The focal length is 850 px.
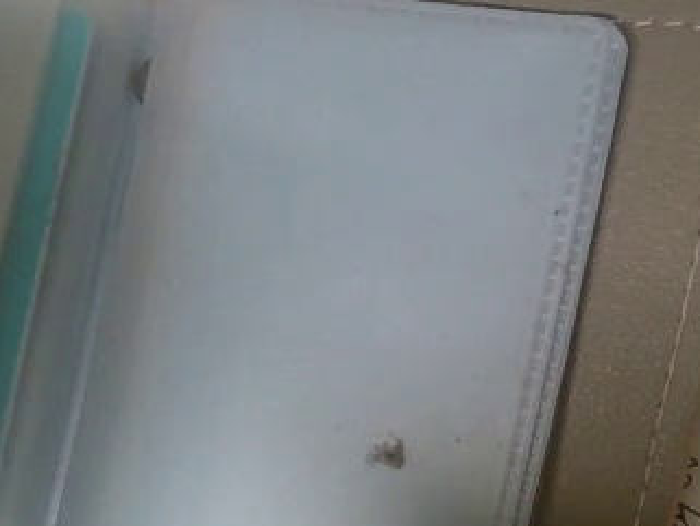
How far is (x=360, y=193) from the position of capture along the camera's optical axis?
0.334ft

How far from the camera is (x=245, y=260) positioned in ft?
0.352

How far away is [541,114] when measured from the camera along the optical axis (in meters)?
0.096

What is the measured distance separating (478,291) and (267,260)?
0.027 m

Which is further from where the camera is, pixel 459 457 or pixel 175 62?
pixel 175 62

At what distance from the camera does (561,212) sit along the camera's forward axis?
0.093m

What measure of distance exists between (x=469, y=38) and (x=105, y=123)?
0.051m

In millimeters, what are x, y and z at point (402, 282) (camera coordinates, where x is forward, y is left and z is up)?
(98, -6, -2)

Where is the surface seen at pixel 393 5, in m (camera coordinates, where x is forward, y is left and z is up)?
(0.106, -0.006, 0.031)

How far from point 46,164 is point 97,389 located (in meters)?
0.032

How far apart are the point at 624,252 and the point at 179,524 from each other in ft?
0.211

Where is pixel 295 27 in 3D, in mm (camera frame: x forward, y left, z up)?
(111, 7, 30)

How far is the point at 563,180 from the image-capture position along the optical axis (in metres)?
0.093

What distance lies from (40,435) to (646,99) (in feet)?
0.297

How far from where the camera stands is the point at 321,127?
0.347 ft

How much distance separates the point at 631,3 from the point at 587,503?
0.186 feet

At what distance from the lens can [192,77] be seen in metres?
0.115

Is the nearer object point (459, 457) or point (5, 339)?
point (459, 457)

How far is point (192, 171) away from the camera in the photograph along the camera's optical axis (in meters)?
0.112

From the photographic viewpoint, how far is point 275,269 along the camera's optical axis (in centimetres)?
10.5

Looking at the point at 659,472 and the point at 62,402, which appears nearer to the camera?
the point at 659,472
